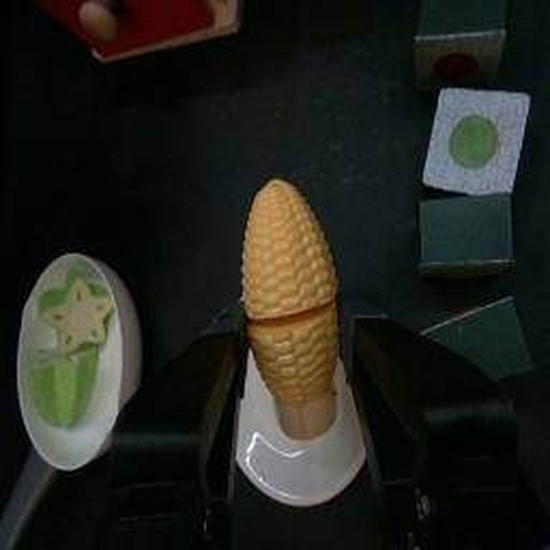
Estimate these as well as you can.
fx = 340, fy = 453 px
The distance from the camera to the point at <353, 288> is 18.8 cm.
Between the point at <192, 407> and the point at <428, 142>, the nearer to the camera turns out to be the point at <192, 407>.
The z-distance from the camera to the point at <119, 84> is 28.3 cm.
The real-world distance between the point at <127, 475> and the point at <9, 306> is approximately 33.4 cm.
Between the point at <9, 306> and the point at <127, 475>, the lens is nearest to the point at <127, 475>.
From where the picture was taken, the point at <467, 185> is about 15.2 cm away.
